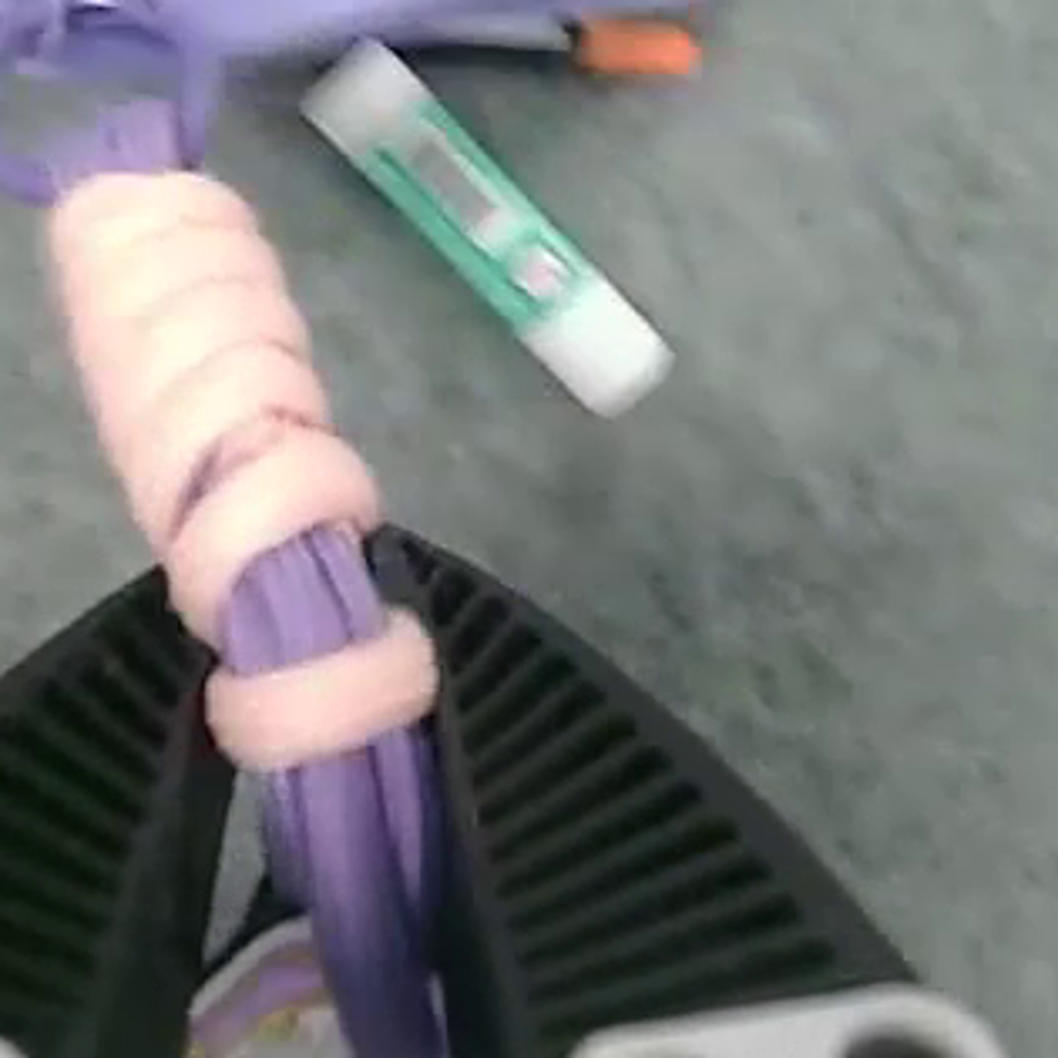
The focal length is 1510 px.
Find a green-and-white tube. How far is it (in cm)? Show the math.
Position in the image: (485, 223)
Endpoints: (454, 265), (524, 198)
Size in pixels = √((524 − 454)² + (265 − 198)²) = 97 px
Physical size ≈ 1.8 cm
Depth = focal length × physical size / size in pixels = 1510 × 1.8 / 97 = 28.0 cm
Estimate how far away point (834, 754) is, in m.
0.30
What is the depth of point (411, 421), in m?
0.28
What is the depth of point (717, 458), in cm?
30.5
